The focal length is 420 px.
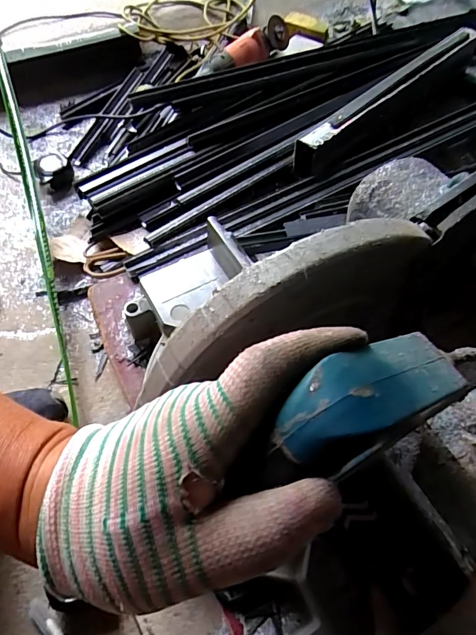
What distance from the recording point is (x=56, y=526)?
17.2 centimetres

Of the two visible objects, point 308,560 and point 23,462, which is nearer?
point 23,462

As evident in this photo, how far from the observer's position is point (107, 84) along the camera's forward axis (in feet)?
3.064

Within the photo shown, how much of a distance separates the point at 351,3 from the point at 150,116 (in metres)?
0.707

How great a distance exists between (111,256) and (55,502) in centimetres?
56.7

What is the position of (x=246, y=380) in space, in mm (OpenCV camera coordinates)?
(3, 24, 167)

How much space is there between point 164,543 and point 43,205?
0.775 meters

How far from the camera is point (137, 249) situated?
0.685 metres

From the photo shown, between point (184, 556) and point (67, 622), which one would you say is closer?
point (184, 556)

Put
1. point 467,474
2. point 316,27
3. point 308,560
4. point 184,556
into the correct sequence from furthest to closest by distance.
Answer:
point 316,27, point 467,474, point 308,560, point 184,556

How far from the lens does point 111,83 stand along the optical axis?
3.041 feet

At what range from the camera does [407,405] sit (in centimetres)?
17.5

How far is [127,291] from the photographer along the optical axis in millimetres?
657

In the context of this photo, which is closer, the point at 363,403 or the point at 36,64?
the point at 363,403

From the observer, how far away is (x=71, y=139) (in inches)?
34.50

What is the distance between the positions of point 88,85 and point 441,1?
96.9cm

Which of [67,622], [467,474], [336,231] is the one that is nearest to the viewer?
[336,231]

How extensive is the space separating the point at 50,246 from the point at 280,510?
68.1 centimetres

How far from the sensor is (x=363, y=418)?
161 millimetres

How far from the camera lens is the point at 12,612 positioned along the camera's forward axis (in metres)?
0.485

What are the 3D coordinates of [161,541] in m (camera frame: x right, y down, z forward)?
(-0.028, 0.081, 0.158)

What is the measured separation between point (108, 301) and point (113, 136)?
406 mm

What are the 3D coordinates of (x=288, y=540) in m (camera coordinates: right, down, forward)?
(0.018, 0.080, 0.157)
